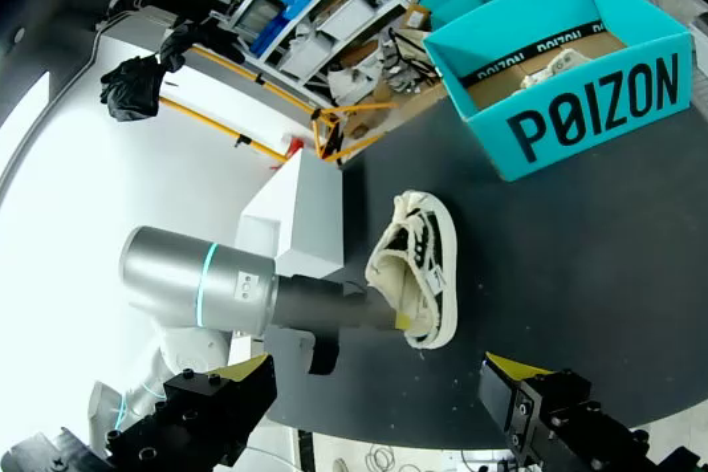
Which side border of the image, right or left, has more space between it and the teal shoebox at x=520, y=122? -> left
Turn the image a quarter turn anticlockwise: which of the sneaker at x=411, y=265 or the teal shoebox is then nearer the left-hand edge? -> the teal shoebox
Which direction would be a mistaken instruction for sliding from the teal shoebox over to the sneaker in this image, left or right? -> right
